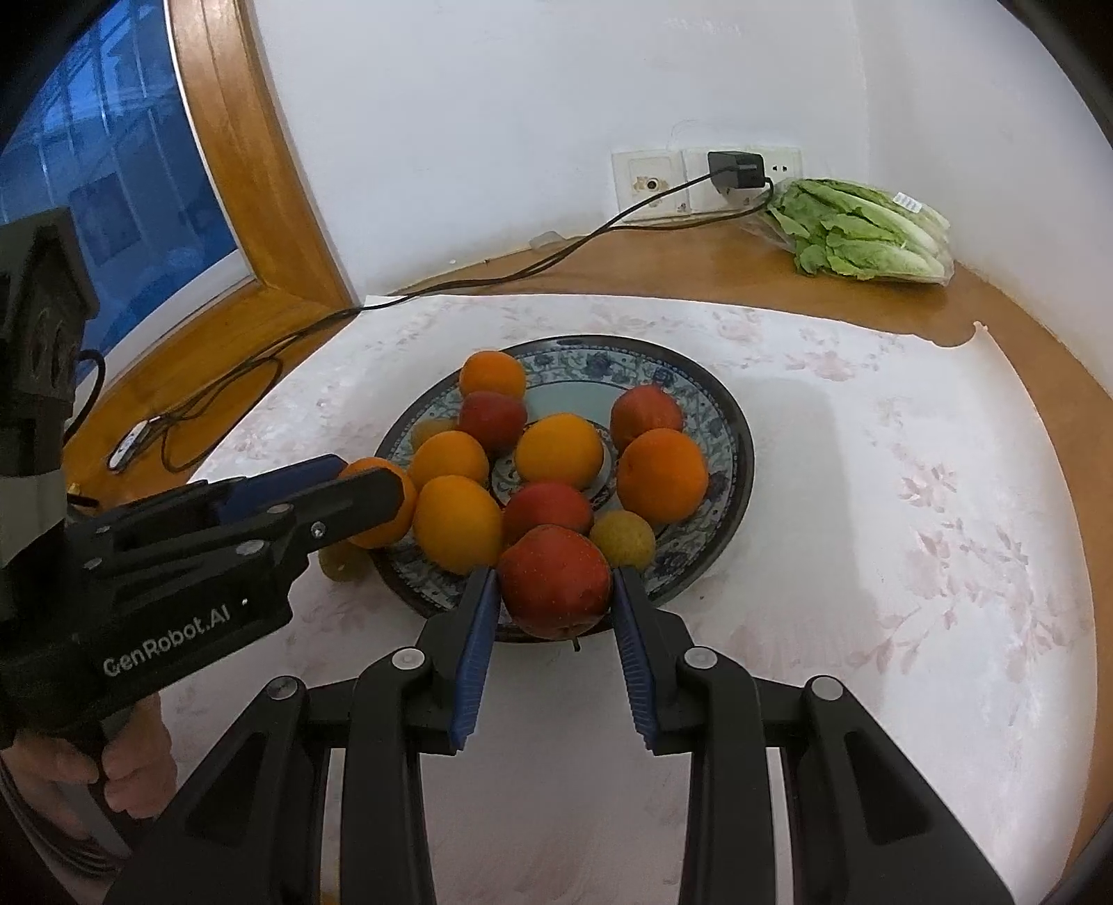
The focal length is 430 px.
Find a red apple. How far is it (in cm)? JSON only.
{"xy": [554, 576], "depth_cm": 10.7}
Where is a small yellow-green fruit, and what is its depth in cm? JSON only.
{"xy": [624, 535], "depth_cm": 14.0}
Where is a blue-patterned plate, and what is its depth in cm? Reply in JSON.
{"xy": [581, 375], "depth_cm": 23.7}
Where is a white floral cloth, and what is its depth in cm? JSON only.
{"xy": [906, 551], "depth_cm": 13.0}
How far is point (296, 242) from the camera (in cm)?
36.2
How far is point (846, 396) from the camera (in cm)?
19.7
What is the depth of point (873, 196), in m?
0.275
